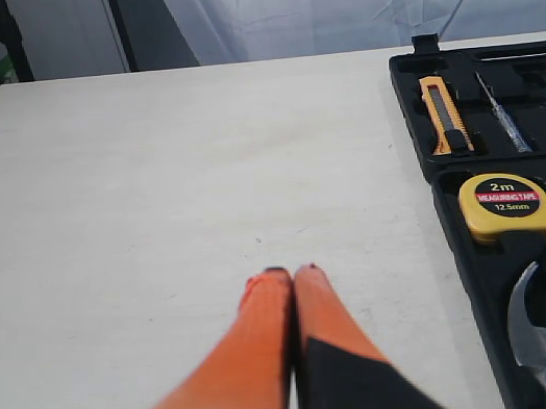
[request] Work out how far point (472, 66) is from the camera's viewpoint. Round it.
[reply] 58 cm
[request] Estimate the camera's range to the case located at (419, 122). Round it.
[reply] 49 cm
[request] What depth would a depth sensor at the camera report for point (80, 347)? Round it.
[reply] 34 cm
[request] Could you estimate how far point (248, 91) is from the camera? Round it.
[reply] 64 cm
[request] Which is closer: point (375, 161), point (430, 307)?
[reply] point (430, 307)
